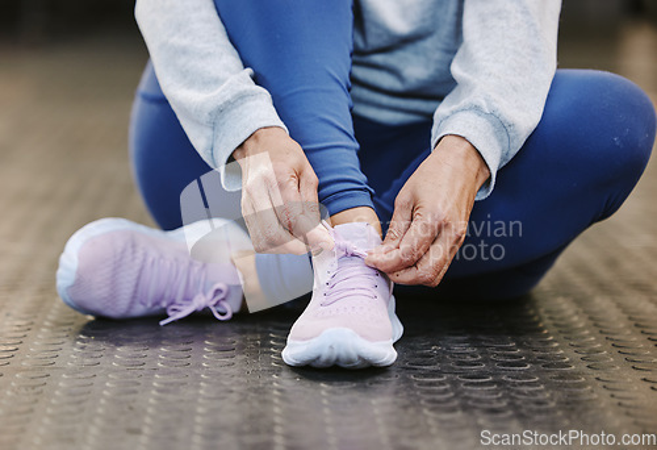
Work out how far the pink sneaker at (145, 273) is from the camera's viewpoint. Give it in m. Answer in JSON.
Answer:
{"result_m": 1.50}
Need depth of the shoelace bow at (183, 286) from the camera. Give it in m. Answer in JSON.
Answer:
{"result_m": 1.51}
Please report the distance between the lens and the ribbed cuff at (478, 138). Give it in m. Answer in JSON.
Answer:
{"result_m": 1.35}
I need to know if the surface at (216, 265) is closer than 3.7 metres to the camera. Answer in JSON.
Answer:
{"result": true}
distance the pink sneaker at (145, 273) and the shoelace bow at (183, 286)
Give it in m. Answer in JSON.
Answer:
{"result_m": 0.05}
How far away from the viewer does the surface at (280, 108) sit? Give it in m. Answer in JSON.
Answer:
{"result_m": 1.38}
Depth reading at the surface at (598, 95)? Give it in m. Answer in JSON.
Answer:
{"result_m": 1.44}
